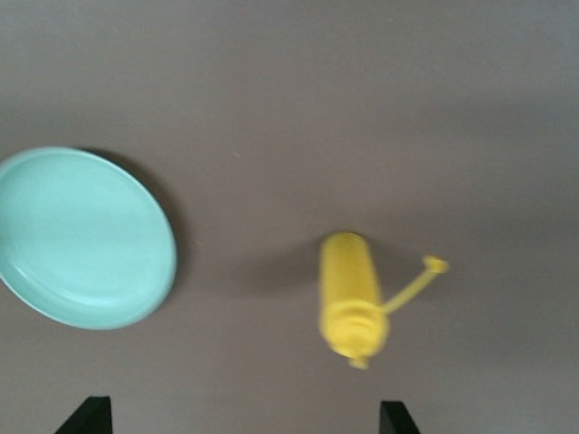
The TCP reaches the mint-green plate at (77,235) after a tool-frame translation of 20.0 cm left, 3.1 cm up and 32.4 cm forward.
Laterally, the yellow squeeze bottle at (355,324) lies away from the gripper tips by 6.7 cm right.
Along where the gripper points, the separation between its tips and the yellow squeeze bottle at (355,324) is 17.2 cm.
